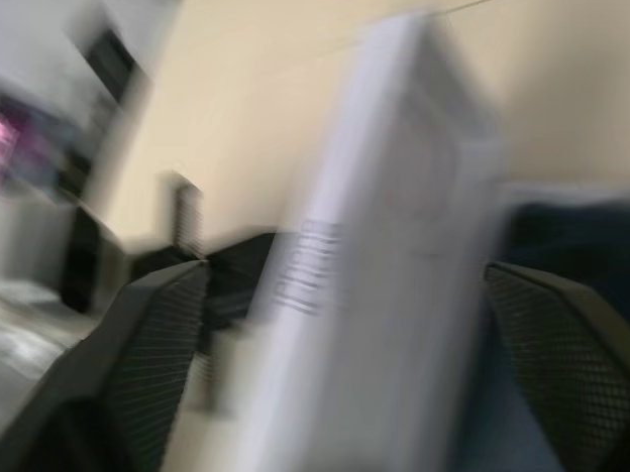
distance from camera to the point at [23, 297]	14 cm
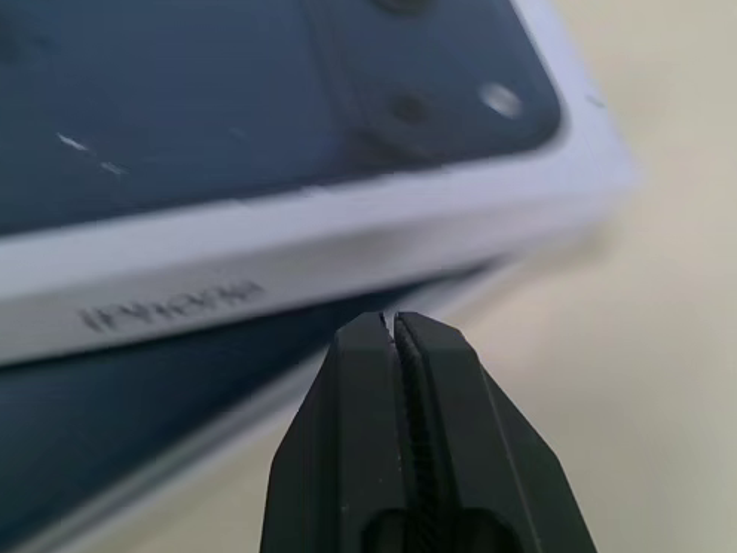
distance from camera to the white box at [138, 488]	10 cm
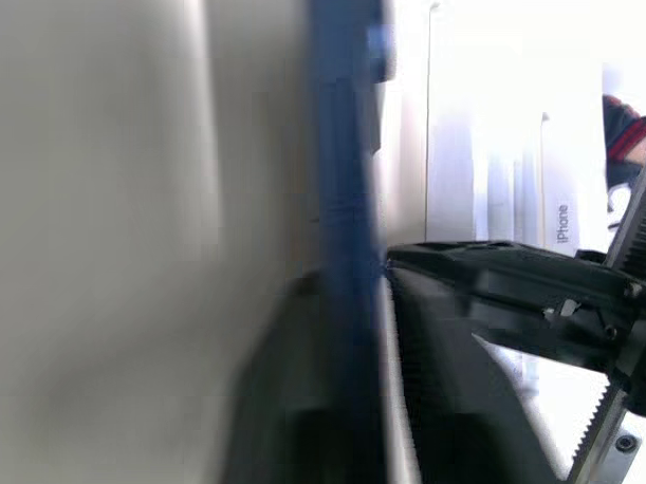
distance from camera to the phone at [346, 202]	8 cm
